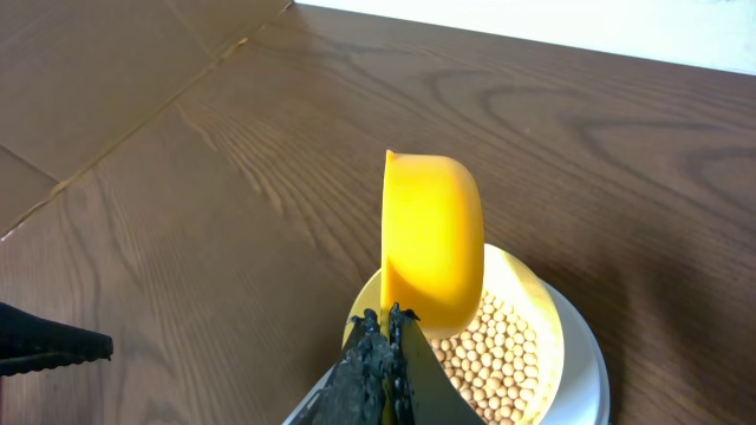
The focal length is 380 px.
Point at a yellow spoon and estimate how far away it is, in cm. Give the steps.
Pixel: (431, 226)
Edge pixels: (431, 337), (434, 156)
Size in pixels = √((434 - 431)² + (337 - 156)²) = 181 px
Actual size ≈ 5.6 cm
Depth = focal length × actual size / size in pixels = 380 × 5.6 / 181 = 11.8 cm
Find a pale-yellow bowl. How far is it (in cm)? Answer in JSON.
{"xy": [510, 281], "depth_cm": 22.1}
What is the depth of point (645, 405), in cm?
22.1
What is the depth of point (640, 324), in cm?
24.5
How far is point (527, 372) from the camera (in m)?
0.211
